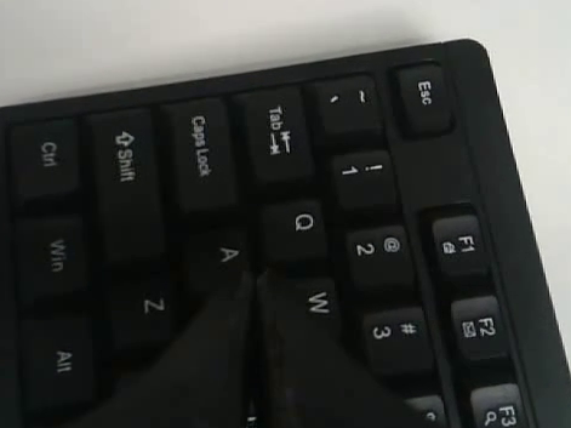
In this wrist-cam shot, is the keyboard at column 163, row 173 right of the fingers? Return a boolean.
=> false
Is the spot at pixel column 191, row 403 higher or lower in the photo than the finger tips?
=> lower
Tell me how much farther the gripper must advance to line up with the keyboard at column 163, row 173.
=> 34 millimeters
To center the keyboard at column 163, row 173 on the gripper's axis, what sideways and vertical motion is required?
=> 21 millimeters to the left, then 25 millimeters up
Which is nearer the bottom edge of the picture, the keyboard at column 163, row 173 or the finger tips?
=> the finger tips
